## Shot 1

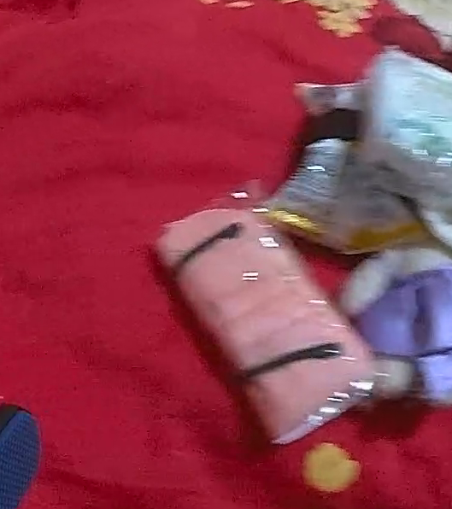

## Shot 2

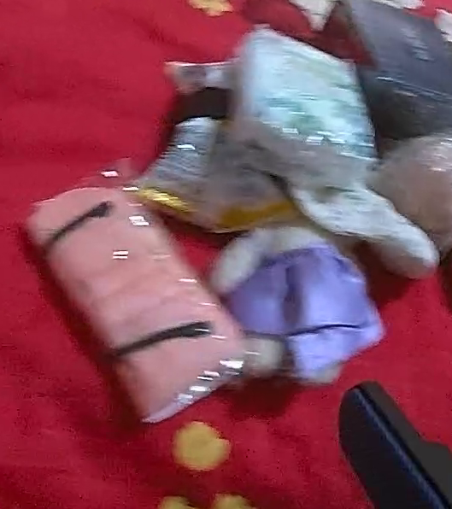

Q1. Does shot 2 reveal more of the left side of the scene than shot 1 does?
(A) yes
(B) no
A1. B

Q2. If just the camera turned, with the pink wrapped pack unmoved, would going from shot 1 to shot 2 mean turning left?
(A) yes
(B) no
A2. B

